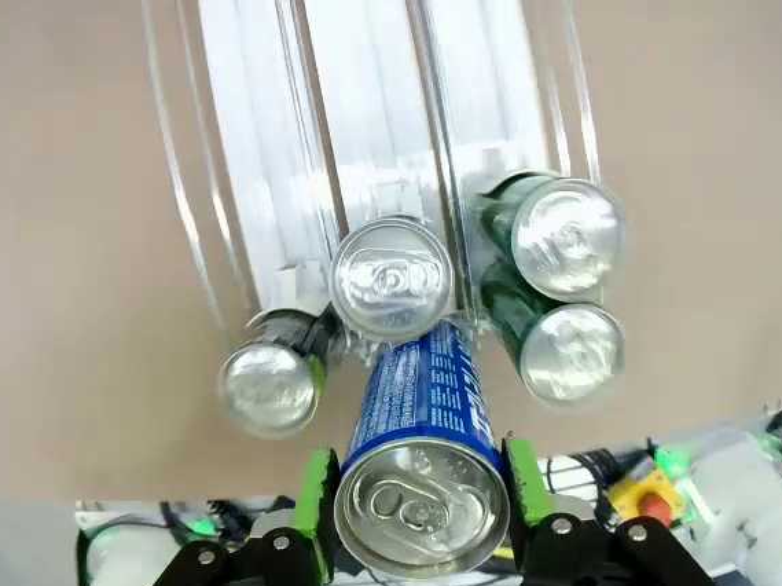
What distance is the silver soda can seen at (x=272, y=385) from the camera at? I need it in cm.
It's about 24.2 centimeters away.

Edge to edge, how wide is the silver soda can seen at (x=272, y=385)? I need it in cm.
It's about 4.7 centimeters across.

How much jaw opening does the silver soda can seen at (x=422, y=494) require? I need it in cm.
Probably around 4.2 centimeters.

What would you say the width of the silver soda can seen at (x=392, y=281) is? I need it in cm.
Something like 5.1 centimeters.

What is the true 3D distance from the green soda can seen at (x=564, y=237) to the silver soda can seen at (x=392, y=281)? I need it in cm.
~7.4 centimeters

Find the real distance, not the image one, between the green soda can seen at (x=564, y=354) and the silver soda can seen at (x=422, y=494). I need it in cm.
Just about 11.5 centimeters.

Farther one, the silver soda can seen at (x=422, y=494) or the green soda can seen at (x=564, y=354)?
Farther: the green soda can

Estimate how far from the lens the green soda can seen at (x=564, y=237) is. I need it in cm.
I'd estimate 19.4 centimeters.

